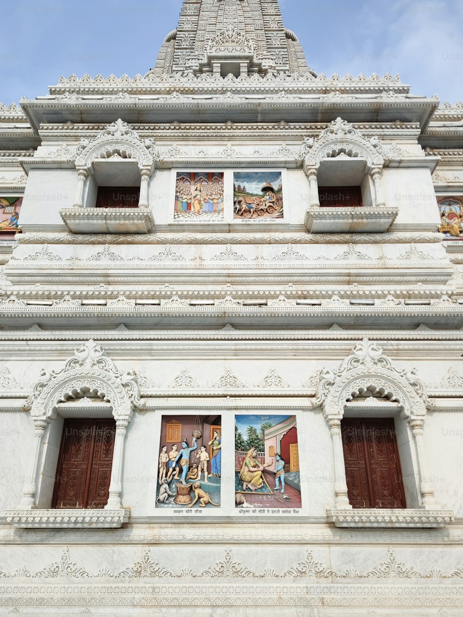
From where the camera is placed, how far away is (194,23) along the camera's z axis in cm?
2793

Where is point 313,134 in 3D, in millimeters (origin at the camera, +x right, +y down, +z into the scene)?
(2013, -4255, 12620)

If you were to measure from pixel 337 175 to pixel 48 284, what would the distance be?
23.2 ft

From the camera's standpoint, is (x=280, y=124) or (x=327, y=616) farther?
(x=280, y=124)

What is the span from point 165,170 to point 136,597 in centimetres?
881

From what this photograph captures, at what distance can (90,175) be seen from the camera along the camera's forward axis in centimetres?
1205

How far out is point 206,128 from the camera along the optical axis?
12668 mm

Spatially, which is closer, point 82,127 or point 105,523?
point 105,523

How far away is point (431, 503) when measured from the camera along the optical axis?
27.7ft

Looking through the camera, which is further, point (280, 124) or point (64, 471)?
point (280, 124)

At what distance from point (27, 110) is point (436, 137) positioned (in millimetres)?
10626

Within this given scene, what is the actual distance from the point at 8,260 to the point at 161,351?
17.1ft

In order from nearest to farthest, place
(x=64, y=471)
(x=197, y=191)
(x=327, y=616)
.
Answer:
(x=327, y=616) → (x=64, y=471) → (x=197, y=191)

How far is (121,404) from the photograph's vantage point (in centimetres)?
919

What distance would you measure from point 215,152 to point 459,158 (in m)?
6.73

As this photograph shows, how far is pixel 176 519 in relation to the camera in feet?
28.1

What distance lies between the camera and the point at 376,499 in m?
8.99

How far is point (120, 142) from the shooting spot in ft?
39.6

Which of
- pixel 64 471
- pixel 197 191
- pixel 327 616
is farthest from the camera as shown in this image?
pixel 197 191

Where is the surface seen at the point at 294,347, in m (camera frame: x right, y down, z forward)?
(1.21, 0.74, 9.91)

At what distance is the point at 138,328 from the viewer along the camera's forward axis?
10.2 meters

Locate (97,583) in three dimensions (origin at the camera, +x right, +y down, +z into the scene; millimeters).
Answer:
(-2116, 4351, 8169)

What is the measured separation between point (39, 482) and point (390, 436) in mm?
6289
